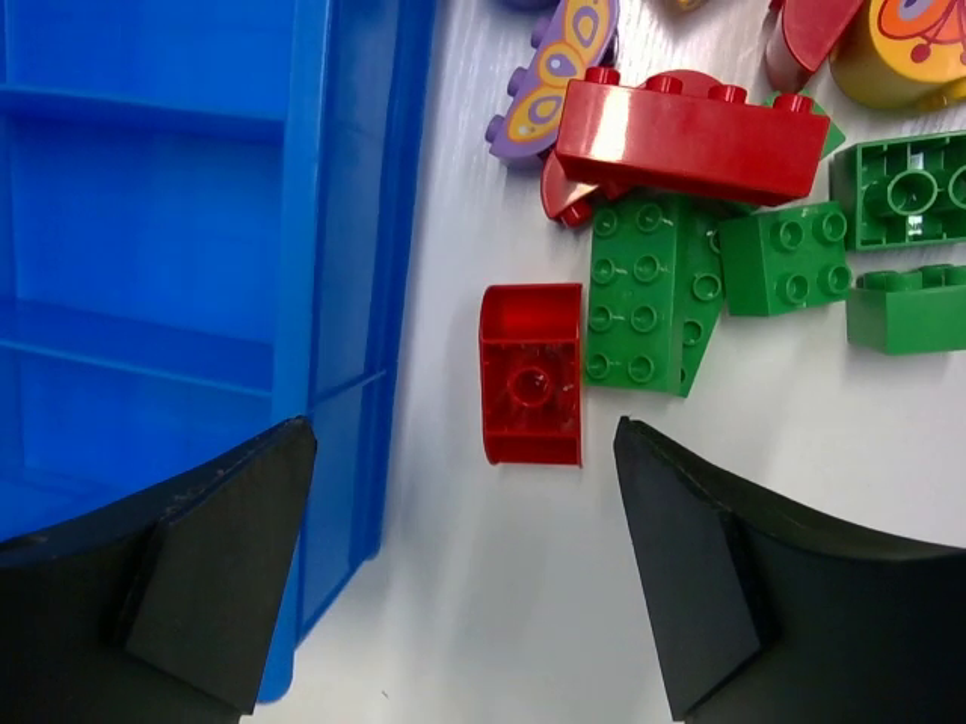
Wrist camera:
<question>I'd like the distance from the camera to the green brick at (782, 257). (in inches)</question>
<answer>7.0 in</answer>
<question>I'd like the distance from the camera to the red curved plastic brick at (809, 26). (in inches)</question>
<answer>6.4 in</answer>
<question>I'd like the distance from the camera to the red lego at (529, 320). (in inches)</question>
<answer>8.0 in</answer>
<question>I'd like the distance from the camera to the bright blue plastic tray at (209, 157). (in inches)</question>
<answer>9.4 in</answer>
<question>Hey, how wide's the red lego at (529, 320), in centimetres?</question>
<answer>3.1 cm</answer>
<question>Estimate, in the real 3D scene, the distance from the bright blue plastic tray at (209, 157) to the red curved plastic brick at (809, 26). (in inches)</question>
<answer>8.5 in</answer>
